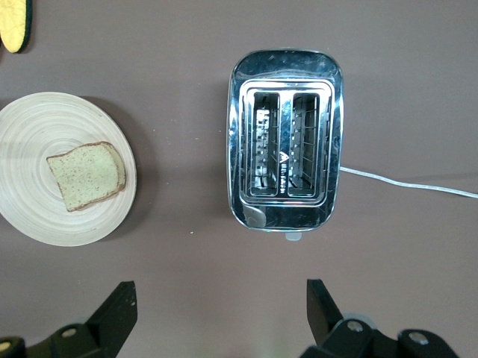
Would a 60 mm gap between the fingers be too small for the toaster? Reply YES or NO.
YES
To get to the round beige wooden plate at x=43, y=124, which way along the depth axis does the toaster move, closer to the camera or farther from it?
farther
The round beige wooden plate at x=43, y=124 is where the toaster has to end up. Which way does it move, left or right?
left
